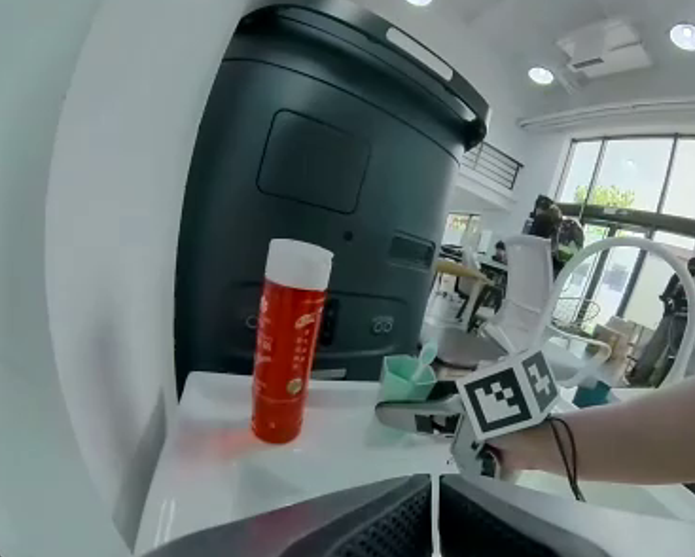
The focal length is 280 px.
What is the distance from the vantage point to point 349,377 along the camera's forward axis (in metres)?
0.56

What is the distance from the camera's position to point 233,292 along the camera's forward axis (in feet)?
1.45

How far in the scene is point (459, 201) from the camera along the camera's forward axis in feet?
20.17

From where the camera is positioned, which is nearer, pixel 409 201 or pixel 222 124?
pixel 222 124

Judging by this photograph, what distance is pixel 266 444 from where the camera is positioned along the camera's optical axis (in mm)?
288

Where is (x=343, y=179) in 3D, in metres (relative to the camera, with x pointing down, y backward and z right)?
(-0.157, -0.461, -0.009)

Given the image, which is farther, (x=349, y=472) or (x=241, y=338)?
(x=241, y=338)

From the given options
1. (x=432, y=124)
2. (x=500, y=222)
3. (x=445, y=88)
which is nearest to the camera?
(x=445, y=88)

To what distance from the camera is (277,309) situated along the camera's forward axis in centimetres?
26.3

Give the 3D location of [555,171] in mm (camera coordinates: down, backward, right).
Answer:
(-2498, -4990, 4194)

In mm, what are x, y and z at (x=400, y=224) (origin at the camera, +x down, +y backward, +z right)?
(-102, -530, 95)

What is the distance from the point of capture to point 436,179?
1.788 ft

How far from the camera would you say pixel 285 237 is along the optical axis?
1.479 feet

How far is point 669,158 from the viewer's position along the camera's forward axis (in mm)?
2844

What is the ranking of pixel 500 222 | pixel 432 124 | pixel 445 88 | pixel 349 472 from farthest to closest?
pixel 500 222
pixel 432 124
pixel 445 88
pixel 349 472

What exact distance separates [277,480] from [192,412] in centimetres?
12.9

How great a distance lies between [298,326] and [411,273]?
0.36m

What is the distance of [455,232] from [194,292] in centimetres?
655.7

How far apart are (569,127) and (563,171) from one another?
3.258 ft

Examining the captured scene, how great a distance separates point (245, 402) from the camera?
1.105 ft

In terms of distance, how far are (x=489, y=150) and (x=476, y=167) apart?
51.2 centimetres

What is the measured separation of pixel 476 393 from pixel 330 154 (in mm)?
392

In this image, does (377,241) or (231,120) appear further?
(377,241)
